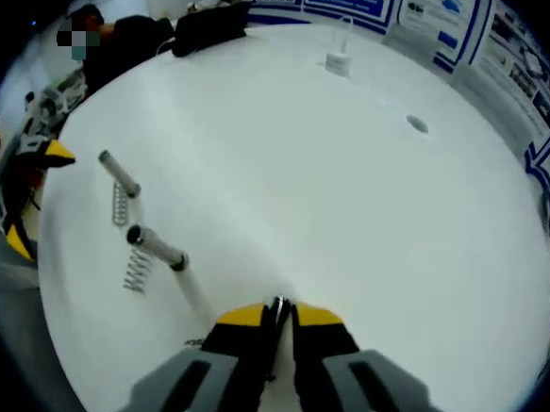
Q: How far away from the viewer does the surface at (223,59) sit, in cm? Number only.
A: 32.0
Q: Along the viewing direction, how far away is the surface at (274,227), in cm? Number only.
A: 14.7
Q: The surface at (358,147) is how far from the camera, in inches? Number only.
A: 7.5
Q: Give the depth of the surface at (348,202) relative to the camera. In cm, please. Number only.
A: 15.8
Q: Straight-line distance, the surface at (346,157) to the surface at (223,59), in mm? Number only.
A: 341
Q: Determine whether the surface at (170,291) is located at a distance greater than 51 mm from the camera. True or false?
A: True
